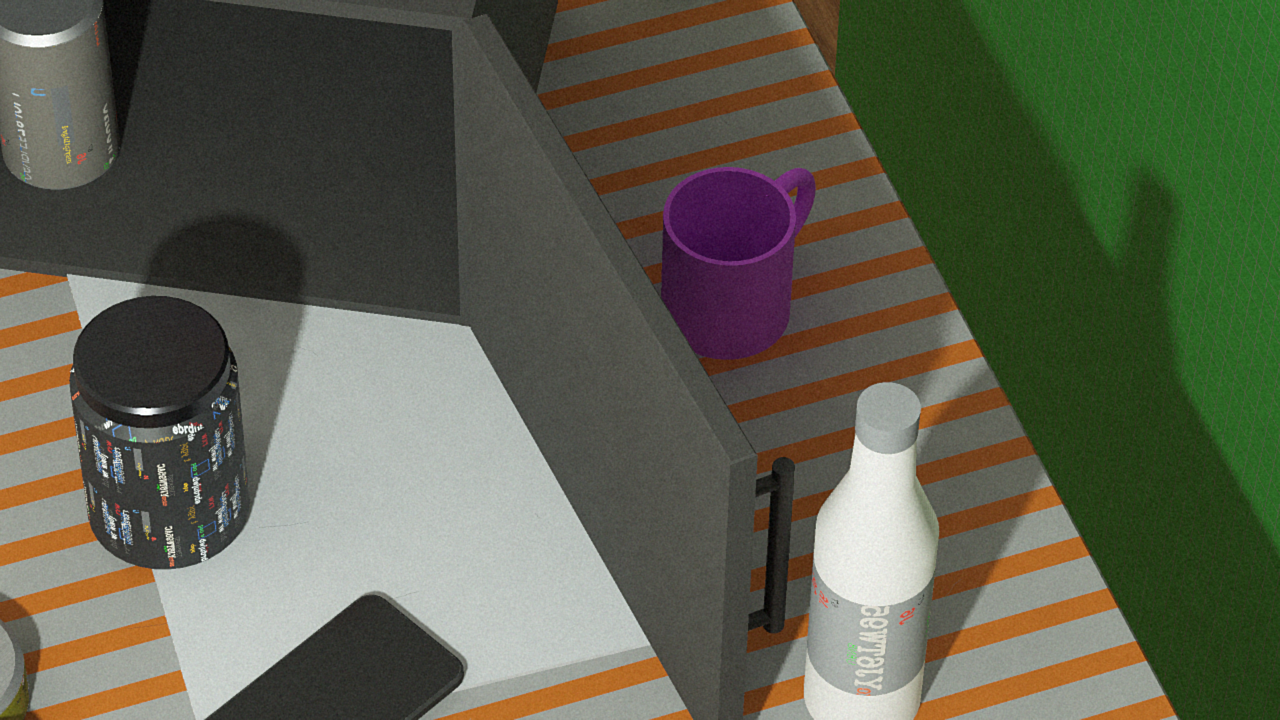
distance between the jar near [159, 432] and the bottle near [873, 572] (feet): 1.2
range to the bottle near [873, 572] (feet): 6.6
the jar near [159, 432] distance from viewpoint (feet): 6.9
farthest of the mug near [732, 257] and the spot at [668, 351]: mug near [732, 257]
camera-to-spot at [1120, 93] distance (feet): 8.2
the spot at [288, 407] distance to camera (feet): 7.4
range to the spot at [257, 498] (feet): 7.3
